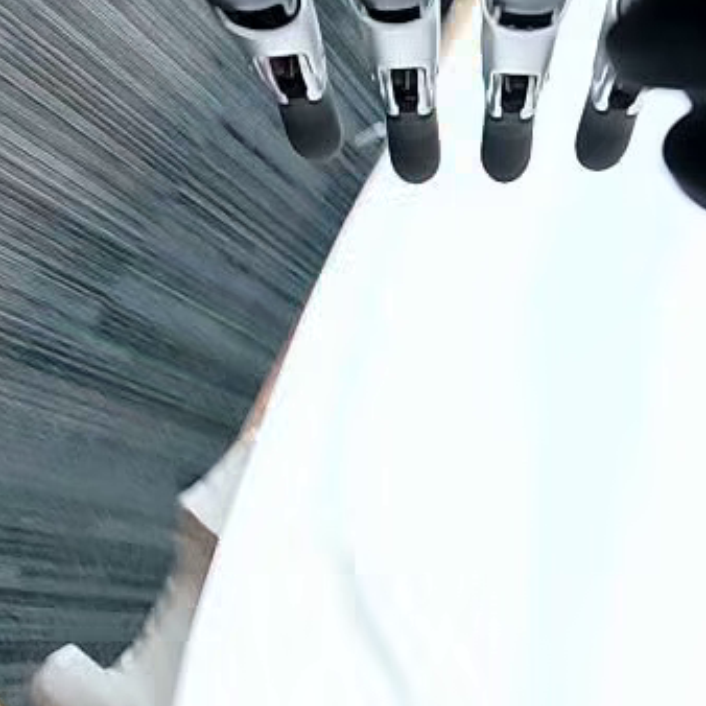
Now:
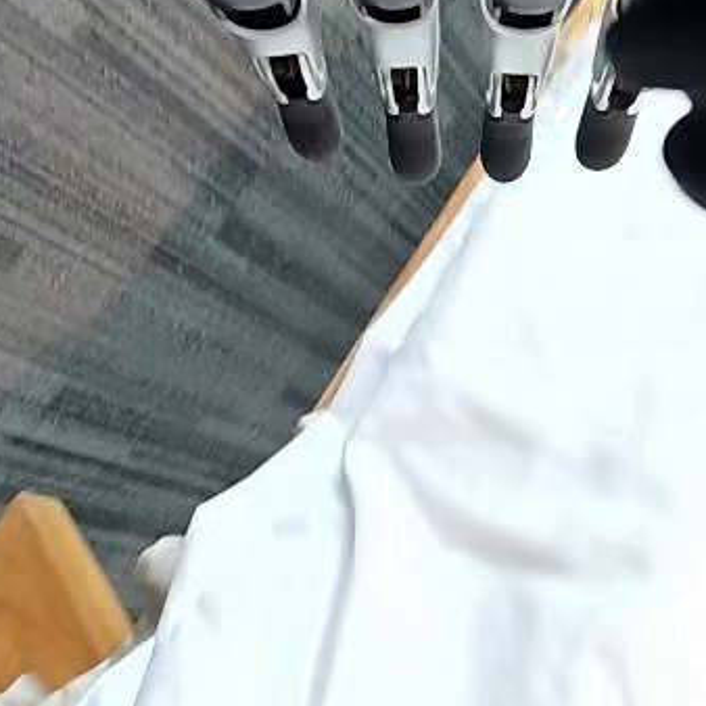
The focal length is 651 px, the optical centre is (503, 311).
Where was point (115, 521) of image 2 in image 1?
[6, 650]
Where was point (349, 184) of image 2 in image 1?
[228, 260]
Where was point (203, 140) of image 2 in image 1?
[69, 237]
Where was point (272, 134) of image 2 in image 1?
[142, 218]
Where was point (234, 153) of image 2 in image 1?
[105, 245]
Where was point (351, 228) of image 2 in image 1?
[237, 305]
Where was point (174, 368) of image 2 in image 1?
[60, 475]
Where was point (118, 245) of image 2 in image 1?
out of view
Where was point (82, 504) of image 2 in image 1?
out of view
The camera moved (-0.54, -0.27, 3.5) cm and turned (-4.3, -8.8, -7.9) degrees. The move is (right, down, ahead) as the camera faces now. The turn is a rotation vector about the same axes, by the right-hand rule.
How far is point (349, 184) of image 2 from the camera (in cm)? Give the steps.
In image 1: (228, 260)
Lens distortion: small
With the camera's turn undone = (228, 260) rotated by (4.3, 8.8, 7.9) degrees = (349, 185)
Shift in y = 185 - 184 = 1 px, too small to triangulate
Depth ~ 72.9 cm
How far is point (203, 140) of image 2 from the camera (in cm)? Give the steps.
In image 1: (69, 237)
Lens distortion: small
With the camera's turn undone = (69, 237) rotated by (4.3, 8.8, 7.9) degrees = (212, 147)
Shift in x = 212 - 203 = 9 px, too small to triangulate
Depth ~ 60.1 cm
